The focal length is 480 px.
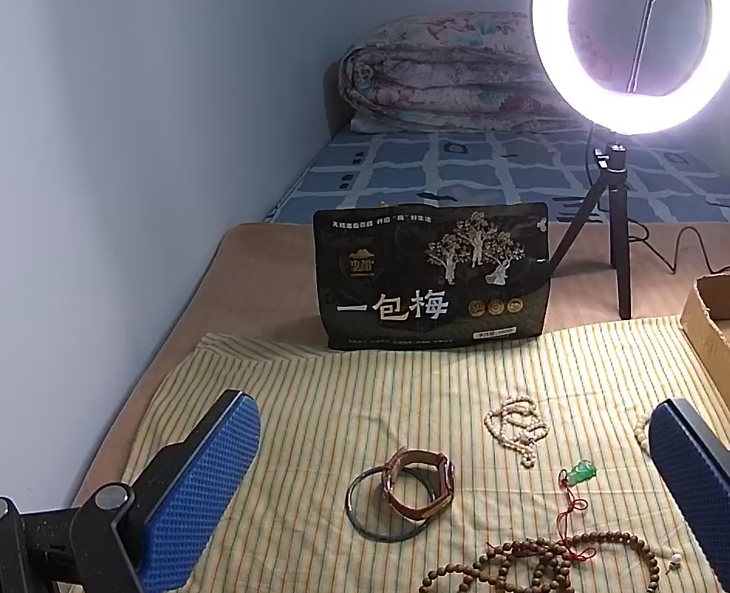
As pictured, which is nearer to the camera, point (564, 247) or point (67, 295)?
point (67, 295)

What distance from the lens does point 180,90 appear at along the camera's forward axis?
55.7 centimetres

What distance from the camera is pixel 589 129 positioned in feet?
3.917

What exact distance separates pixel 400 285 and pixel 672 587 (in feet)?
1.207

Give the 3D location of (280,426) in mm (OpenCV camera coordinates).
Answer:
(-80, 118, 422)

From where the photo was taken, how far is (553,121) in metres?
1.172

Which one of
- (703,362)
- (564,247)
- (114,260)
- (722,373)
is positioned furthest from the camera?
(564,247)

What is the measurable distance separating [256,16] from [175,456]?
0.853m

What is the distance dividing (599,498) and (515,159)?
0.851m

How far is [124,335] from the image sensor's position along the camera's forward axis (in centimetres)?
48.6

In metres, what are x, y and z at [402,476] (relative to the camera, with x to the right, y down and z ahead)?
(0.027, 0.148, 0.372)

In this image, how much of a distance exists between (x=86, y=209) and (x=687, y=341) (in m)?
0.654

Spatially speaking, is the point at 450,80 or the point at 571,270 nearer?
the point at 571,270

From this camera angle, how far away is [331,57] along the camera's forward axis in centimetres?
122.7

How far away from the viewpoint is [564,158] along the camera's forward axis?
1005 millimetres

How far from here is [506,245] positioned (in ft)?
1.500

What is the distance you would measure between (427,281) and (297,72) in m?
0.736

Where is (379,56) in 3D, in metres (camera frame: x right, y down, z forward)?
(0.019, -0.620, 1.126)

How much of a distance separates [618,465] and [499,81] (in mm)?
1072

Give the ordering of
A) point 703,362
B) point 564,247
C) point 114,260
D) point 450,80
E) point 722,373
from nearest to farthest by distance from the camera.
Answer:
1. point 722,373
2. point 703,362
3. point 114,260
4. point 564,247
5. point 450,80

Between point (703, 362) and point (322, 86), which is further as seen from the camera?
point (322, 86)

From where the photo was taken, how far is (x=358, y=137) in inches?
49.29

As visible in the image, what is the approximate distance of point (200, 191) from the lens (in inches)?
25.31
